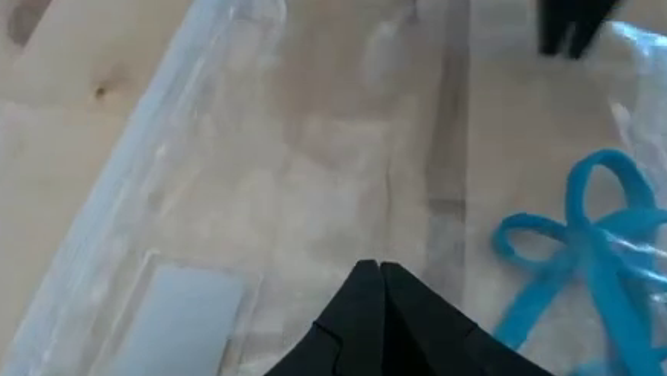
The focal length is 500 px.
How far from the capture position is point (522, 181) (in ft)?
0.40

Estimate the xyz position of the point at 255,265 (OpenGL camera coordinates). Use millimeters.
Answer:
(-17, -17, -109)

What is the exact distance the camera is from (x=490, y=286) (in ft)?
0.36

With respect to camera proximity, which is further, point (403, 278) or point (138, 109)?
point (138, 109)

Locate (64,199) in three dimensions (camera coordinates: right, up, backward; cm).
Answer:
(-6.2, -0.3, -11.5)

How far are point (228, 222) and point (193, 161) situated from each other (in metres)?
0.02

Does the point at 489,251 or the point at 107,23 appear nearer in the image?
the point at 489,251

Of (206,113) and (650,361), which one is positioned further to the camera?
(206,113)

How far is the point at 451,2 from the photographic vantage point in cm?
15.8

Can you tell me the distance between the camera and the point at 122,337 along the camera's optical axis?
99 millimetres

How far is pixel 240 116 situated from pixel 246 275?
0.04 meters

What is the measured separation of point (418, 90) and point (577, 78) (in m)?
0.05

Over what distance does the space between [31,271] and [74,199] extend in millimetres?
19

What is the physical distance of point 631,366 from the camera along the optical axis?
0.10m

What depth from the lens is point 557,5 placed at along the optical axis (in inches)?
4.44

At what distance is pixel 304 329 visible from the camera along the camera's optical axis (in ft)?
0.33

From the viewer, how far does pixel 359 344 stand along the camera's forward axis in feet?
0.22
